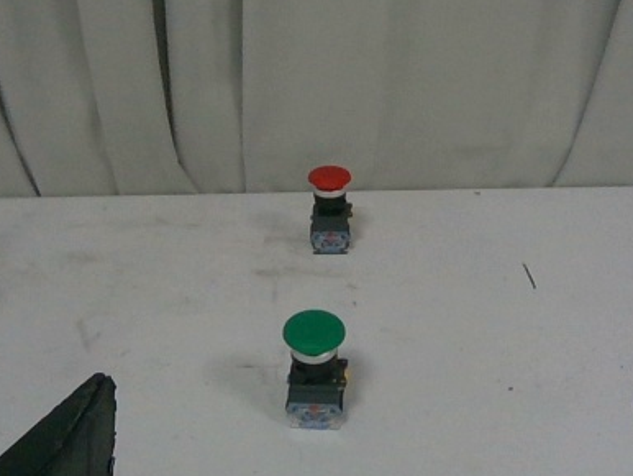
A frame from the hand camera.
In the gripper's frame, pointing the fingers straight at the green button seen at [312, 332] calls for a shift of 0.4 cm to the left and 19.2 cm down.
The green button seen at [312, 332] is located 31.3 cm from the end effector's fingertips.
